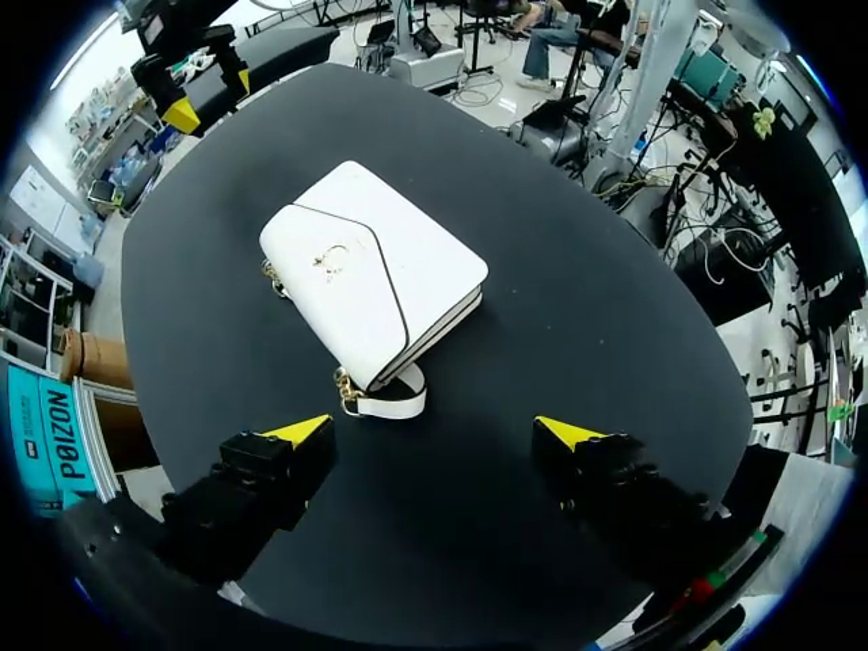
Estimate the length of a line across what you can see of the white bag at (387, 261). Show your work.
True size ≈ 13.2 cm
Edge pixels: (324, 342), (425, 214)
Size in pixels = √((425 - 324)² + (342 - 214)²) = 163 px
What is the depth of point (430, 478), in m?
0.227
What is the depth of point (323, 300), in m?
0.216
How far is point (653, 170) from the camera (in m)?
0.896
